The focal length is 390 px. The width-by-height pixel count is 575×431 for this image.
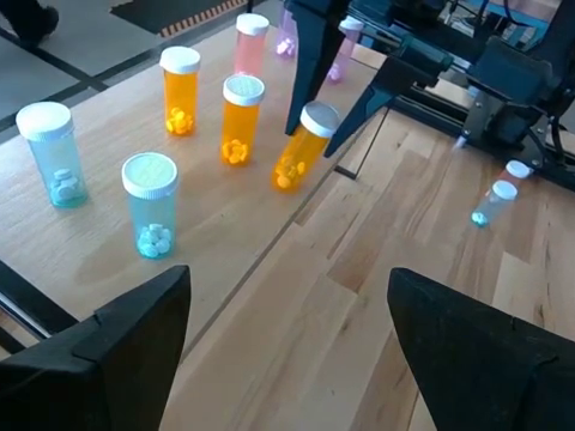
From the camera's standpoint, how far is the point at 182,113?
0.947 ft

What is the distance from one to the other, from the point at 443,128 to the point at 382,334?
411 mm

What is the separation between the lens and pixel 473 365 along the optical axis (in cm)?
7.4

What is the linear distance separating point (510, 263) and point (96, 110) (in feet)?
1.601

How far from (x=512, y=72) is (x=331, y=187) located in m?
0.312

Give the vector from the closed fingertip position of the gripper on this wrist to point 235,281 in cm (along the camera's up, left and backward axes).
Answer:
(-1.9, 3.3, -11.4)

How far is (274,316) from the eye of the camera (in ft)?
1.237

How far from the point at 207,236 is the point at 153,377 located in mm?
169

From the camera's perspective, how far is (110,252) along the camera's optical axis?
220mm

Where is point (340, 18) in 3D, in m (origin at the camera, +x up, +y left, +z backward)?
(0.127, -0.034, -0.253)

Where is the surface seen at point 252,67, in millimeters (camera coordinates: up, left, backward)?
(134, 33, -350)

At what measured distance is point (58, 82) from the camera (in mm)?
1901

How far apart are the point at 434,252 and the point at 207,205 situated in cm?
32.2

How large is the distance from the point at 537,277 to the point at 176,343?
51.4 centimetres

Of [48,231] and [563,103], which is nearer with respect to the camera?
[48,231]

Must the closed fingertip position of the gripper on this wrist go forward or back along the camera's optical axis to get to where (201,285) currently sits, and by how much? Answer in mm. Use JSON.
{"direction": "forward", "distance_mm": 108}

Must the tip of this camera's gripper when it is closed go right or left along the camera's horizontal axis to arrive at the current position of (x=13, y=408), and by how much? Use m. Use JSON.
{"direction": "left", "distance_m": 0.030}

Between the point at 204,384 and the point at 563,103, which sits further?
the point at 563,103

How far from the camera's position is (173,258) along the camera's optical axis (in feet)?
0.742

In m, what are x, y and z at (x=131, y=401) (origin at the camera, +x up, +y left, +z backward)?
(-0.032, 0.027, -0.065)

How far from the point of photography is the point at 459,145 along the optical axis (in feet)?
2.104

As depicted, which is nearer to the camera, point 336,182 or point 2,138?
point 336,182

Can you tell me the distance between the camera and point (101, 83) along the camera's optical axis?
1959 mm

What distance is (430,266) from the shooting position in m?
0.461

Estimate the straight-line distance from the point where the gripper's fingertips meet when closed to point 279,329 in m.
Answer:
0.275

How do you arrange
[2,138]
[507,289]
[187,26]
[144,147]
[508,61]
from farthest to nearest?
[187,26]
[2,138]
[507,289]
[144,147]
[508,61]

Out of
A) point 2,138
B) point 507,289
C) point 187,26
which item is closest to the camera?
point 507,289
